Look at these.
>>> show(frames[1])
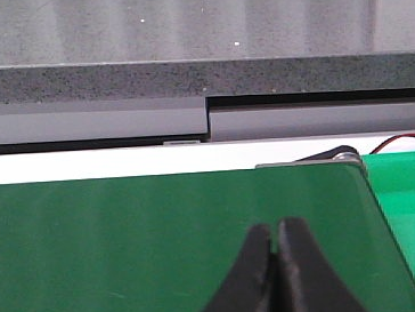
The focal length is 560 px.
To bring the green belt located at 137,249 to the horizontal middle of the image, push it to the right.
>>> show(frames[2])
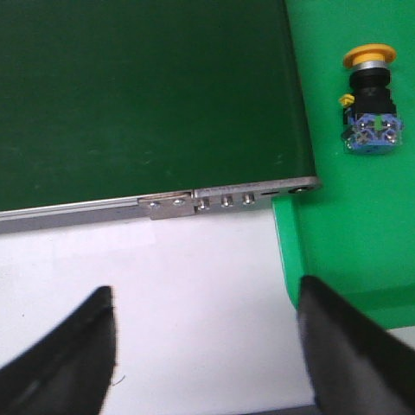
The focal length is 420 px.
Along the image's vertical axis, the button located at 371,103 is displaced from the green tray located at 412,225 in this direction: up.
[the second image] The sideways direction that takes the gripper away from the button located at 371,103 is left.
